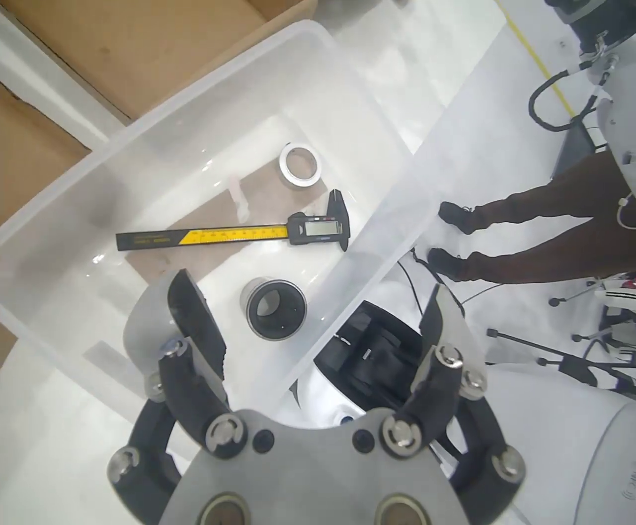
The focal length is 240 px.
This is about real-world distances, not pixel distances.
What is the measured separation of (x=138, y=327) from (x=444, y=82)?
50.5 centimetres

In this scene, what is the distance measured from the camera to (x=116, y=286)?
216 mm

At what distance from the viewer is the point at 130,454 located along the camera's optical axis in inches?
2.62

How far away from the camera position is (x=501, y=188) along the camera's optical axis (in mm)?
1462

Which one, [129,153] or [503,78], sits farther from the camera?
[503,78]

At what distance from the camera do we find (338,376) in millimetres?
769

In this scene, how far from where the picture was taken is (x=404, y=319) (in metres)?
0.83

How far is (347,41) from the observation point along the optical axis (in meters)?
0.30

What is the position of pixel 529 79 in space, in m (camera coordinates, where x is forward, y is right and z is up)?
(1.627, 1.660, 1.491)

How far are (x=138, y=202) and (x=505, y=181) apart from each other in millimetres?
1965

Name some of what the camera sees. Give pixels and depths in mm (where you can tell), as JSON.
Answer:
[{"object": "tape ring", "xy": [299, 164]}, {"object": "metal sleeve", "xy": [276, 309]}, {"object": "clear bin", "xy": [367, 124]}, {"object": "caliper", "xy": [233, 234], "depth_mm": 245}]

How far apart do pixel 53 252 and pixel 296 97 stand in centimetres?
26.7

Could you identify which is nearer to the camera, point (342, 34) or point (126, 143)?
point (126, 143)

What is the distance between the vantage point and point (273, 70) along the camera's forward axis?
185 mm

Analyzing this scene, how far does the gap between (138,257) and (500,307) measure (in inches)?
69.65

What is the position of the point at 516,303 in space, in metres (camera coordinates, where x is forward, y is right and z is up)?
(1.453, 1.288, -0.188)

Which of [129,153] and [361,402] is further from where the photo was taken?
[361,402]

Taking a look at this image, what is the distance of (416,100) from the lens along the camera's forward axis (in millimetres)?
337
